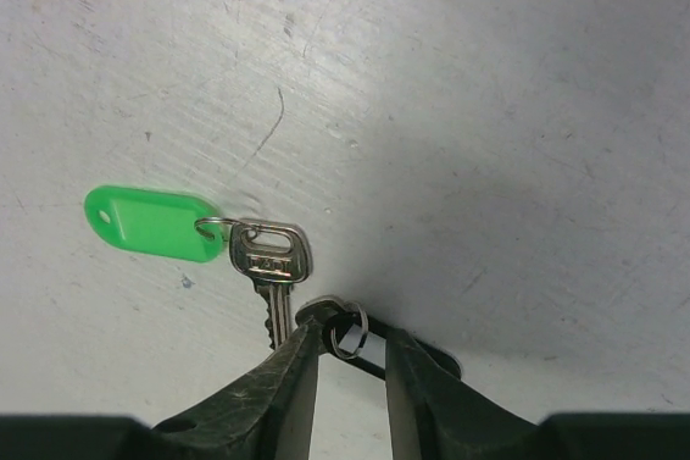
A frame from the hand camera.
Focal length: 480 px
Which direction would be a mistaken instruction for sliding from the bright green tag located at (145,221) over to the tiny silver key located at (272,266) in this image, left or right?
[A] right
[B] left
B
Between the claim that the tiny silver key located at (272,266) is further left than the bright green tag located at (145,221) and the claim that the bright green tag located at (145,221) is further left than the tiny silver key located at (272,266), which is mistaken, the first claim or the second claim?
[A] the second claim
[B] the first claim
B
